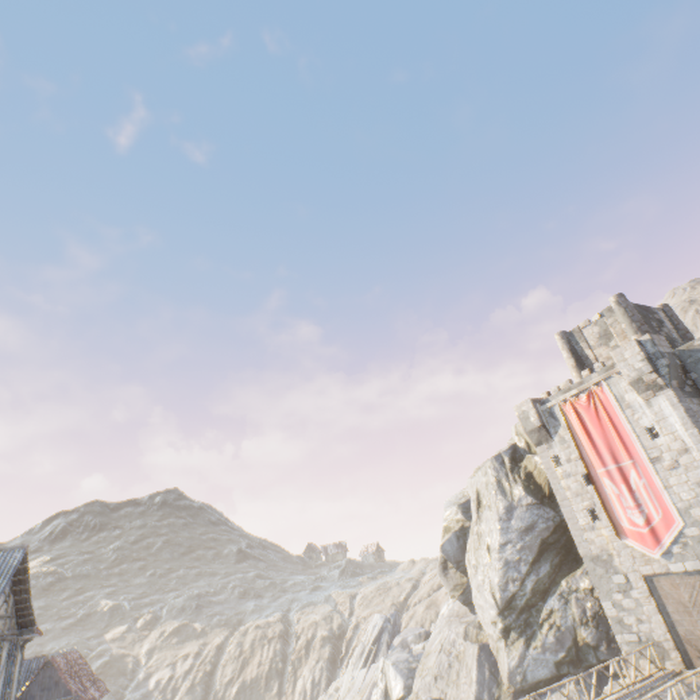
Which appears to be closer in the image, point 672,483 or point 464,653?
point 672,483

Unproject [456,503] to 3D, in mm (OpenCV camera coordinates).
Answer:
(9751, 14106, 40876)

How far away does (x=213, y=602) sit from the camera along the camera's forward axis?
8037cm

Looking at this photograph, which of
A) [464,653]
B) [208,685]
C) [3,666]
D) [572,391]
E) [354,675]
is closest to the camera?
[3,666]

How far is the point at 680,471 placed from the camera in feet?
72.6

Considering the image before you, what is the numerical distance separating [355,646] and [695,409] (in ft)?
165

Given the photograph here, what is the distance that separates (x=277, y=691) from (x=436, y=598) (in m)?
22.3

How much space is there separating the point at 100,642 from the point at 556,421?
249 feet

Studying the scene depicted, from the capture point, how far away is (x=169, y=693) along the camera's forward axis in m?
53.5

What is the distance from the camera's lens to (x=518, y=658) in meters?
28.7

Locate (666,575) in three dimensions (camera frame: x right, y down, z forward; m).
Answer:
(15.78, 11.19, 22.62)

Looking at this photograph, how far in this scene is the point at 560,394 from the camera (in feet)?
91.5

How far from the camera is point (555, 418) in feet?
92.4

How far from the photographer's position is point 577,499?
87.2 feet

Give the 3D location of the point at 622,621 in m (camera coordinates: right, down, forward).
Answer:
(14.45, 14.37, 24.15)

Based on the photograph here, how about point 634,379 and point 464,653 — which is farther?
point 464,653

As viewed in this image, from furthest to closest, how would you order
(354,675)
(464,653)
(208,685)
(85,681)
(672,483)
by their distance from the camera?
(208,685) → (354,675) → (464,653) → (85,681) → (672,483)

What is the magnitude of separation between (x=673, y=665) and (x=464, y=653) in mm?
16345

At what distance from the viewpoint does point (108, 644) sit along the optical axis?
6628cm

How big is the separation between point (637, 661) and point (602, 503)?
7.60m

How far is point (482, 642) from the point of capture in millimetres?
33470

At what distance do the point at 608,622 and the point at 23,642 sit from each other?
102 feet

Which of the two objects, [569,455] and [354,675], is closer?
[569,455]
